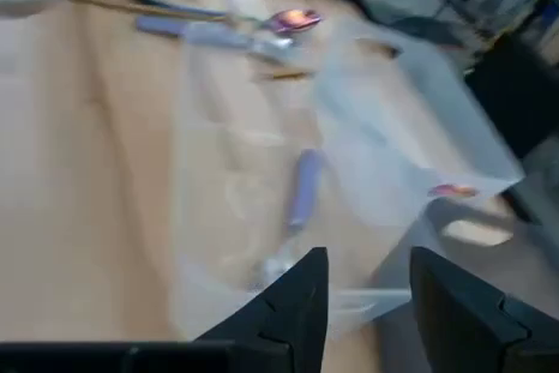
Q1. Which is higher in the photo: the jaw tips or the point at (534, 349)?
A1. In the photo, the jaw tips appear higher than the point at (534, 349).

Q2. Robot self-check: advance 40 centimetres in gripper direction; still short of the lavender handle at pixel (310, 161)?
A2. no

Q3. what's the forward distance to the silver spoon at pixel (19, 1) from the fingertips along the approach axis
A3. 9.5 inches forward.

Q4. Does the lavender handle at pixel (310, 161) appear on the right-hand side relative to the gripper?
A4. no

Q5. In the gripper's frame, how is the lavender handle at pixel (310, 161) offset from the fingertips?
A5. Go 1.4 inches left, 1.5 inches down and 9.1 inches forward.

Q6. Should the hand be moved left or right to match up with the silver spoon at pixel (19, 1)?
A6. That's left.

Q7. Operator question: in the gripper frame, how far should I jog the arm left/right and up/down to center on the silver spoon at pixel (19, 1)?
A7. To center the silver spoon at pixel (19, 1) on the tool axis, the gripper moves 10.3 inches left and 3.6 inches up.

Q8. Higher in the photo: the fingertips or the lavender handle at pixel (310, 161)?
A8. The lavender handle at pixel (310, 161) is higher in the photo.

